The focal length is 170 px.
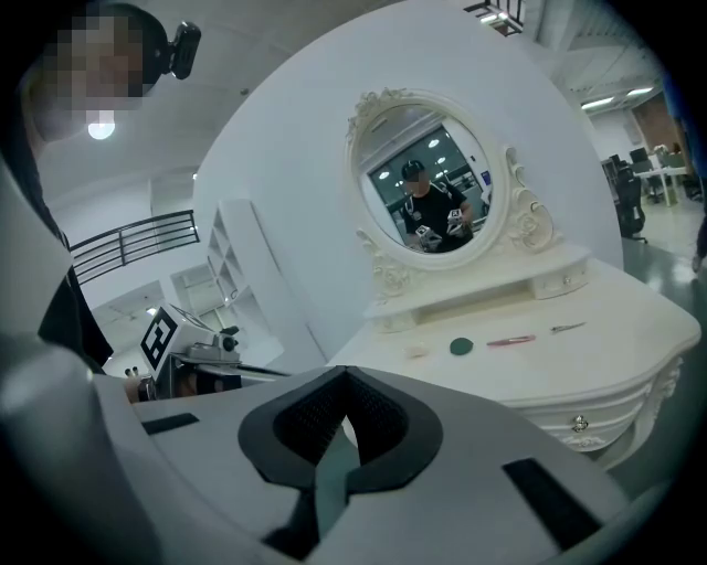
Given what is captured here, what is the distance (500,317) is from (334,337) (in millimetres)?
931

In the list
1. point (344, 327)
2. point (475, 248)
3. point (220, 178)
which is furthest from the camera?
point (220, 178)

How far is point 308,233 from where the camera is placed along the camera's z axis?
89.5 cm

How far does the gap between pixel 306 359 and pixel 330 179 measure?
3.724ft

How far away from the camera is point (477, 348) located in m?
0.317

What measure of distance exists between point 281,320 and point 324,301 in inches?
13.56

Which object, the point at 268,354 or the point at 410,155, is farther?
the point at 268,354

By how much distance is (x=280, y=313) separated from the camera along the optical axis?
107.4cm

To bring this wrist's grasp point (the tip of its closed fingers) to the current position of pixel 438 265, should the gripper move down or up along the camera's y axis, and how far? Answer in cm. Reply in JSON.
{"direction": "up", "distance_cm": 11.6}

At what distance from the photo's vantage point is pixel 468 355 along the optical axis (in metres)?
0.312

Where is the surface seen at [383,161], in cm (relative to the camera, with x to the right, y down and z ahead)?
(12.1, -46.6, 54.8)

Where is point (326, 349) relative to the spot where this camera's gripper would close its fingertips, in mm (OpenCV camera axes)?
(-184, 437, 1074)

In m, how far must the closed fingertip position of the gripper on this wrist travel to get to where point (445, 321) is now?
0.505

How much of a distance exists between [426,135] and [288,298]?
1.188 m

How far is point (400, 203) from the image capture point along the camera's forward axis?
22.91 inches

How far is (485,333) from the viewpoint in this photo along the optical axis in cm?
34.2

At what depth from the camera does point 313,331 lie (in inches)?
46.91

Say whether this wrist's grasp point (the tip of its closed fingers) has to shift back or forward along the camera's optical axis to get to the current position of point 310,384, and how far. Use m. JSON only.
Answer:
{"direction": "back", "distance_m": 0.021}

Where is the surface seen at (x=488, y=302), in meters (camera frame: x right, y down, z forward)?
(0.440, 0.063, 0.447)

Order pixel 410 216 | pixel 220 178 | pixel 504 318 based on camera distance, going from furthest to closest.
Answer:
pixel 220 178 > pixel 410 216 > pixel 504 318

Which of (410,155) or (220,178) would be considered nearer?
(410,155)

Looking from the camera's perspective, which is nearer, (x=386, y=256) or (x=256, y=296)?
(x=386, y=256)

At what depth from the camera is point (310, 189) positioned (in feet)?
2.584

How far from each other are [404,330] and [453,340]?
210mm

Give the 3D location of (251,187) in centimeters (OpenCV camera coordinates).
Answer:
(-77.2, -74.0, 105.8)

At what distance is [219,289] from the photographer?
4.937 feet

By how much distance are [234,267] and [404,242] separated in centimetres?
123.0
